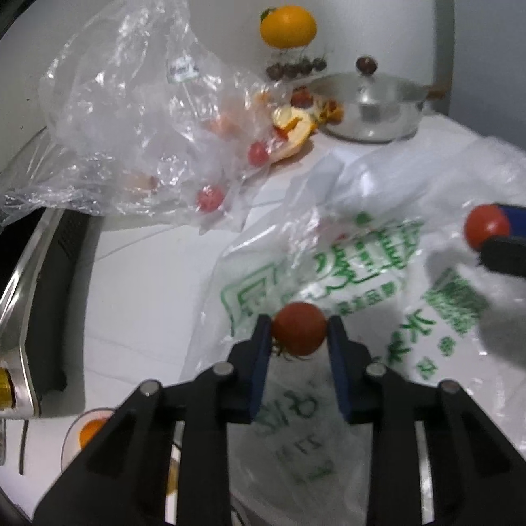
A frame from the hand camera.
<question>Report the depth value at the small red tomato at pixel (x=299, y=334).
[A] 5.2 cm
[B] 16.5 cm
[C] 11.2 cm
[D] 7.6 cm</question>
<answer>[C]</answer>
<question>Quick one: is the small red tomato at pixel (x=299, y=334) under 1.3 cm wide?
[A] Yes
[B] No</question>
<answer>[B]</answer>
